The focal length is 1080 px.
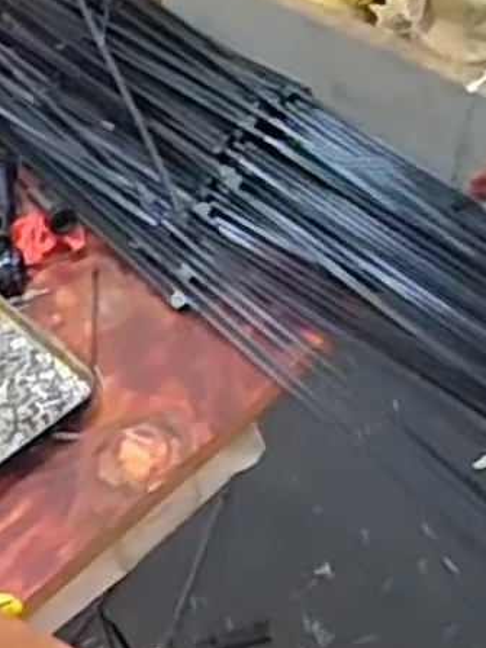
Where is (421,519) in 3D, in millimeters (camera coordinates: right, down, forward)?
(197, 213, 1262)

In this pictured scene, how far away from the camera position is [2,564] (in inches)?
18.50

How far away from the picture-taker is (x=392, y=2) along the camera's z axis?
4.785 feet

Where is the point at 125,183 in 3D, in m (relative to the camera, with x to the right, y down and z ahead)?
(-0.067, -0.079, 0.610)

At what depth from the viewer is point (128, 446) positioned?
20.23 inches

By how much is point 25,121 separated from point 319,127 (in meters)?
0.175

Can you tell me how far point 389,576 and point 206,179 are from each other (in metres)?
0.769

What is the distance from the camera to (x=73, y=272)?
59.0cm

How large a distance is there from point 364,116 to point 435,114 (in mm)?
49

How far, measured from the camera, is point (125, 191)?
23.88 inches

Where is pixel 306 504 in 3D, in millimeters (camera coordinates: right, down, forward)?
(74, 208, 1324)

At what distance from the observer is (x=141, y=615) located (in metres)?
1.226

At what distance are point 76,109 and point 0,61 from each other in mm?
78

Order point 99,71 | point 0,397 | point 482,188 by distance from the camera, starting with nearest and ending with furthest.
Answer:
1. point 0,397
2. point 482,188
3. point 99,71

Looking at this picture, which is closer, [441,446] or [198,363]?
[198,363]

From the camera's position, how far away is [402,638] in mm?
1218

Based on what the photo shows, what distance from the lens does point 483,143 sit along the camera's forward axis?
1.913 ft

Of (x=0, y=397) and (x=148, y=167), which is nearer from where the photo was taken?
(x=0, y=397)

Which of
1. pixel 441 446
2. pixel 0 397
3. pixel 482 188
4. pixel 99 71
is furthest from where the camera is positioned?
pixel 441 446

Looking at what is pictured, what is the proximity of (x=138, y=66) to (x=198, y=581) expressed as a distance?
734mm

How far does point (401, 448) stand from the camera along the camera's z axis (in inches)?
49.88

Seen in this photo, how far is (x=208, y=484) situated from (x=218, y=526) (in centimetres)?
79.4

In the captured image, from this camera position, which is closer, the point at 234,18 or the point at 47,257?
the point at 47,257
